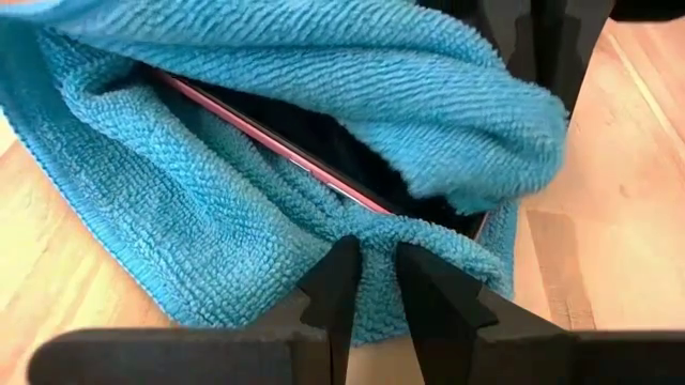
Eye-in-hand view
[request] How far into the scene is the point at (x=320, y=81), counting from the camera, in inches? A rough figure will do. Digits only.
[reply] 4
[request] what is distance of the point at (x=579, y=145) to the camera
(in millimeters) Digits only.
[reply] 141
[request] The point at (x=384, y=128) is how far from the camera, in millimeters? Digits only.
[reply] 106
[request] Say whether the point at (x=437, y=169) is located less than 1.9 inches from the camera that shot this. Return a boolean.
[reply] False
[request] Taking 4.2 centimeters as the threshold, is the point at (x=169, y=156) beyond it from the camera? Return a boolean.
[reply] True
